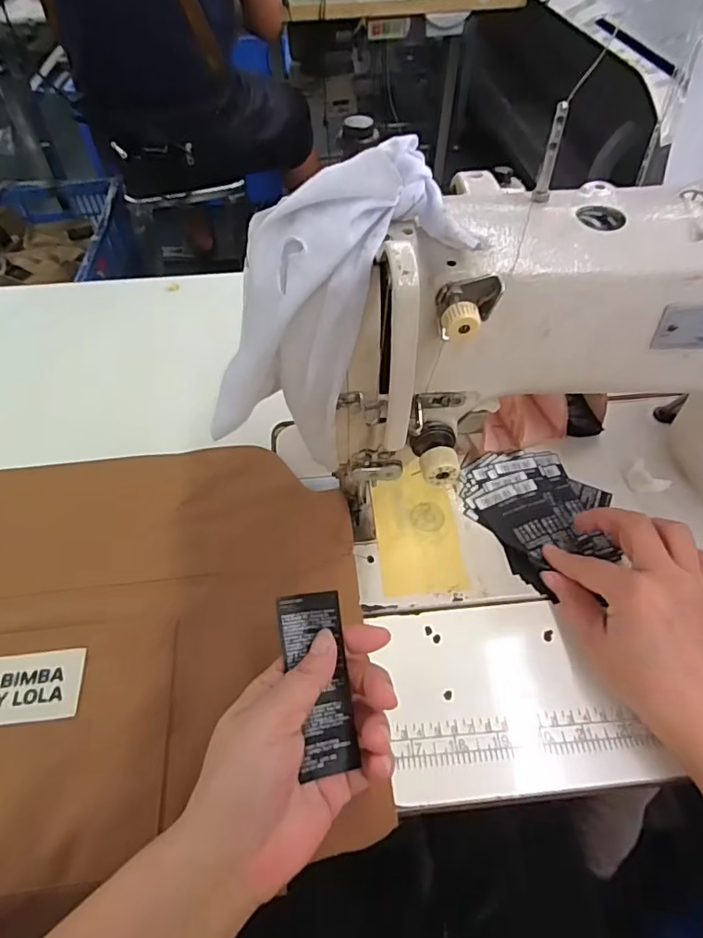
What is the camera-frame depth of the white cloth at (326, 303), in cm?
25.7
